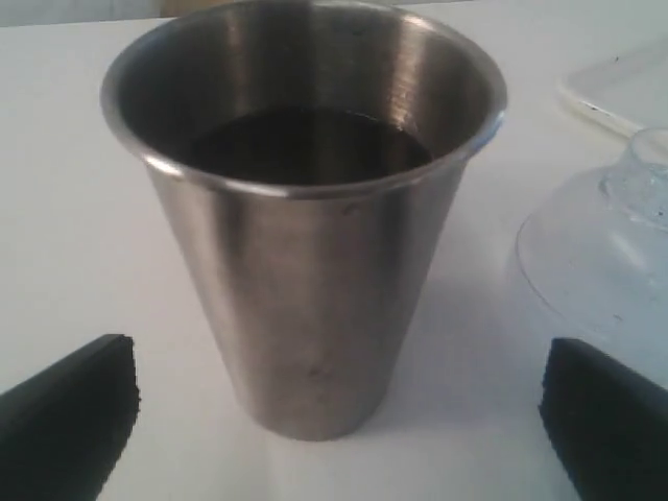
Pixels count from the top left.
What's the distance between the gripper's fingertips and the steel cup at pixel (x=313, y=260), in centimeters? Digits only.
3.3

